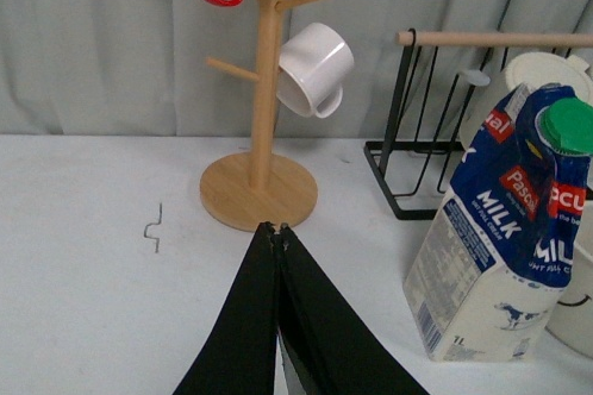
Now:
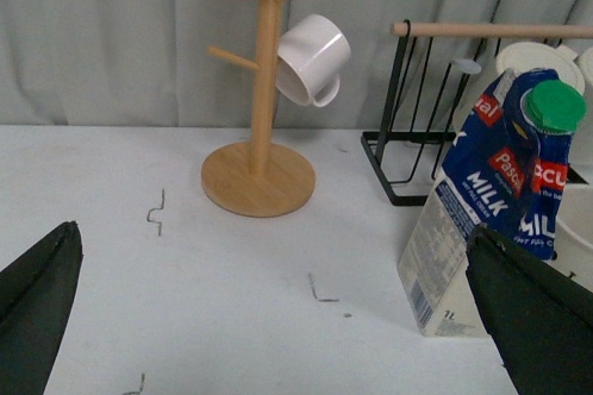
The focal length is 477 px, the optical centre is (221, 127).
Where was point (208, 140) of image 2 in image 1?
[208, 151]
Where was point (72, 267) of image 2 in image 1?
on the gripper
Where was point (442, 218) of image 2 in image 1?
[451, 238]
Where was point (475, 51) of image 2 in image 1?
[482, 60]
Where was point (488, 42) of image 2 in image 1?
[495, 50]
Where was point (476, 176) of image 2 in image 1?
[487, 195]
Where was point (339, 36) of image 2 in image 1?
[342, 45]
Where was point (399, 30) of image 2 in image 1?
[404, 39]
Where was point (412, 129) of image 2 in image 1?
[417, 138]
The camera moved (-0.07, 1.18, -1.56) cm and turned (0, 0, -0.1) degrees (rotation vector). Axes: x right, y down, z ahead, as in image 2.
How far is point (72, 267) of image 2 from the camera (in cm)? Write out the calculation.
Match in image 1: it moves with the camera, so can't triangulate
Estimated depth ≈ 9.5 cm
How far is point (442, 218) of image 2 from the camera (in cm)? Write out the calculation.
Match in image 1: (451, 238)
Lens distortion: small
With the camera's turn undone = (451, 238) rotated by (0, 0, 0.1) degrees = (451, 238)
Parallax in y = 238 − 218 = 20 px
Pixels from centre = 238 − 127 = 111 px
Depth = (focal length × move down − pixels from centre × move ahead) / parallax = (477 × 1.18 − 111 × (-1.56)) / 20 = (562.86 − (-173.16)) / 20 = 736.02 / 20 = 36.8 cm
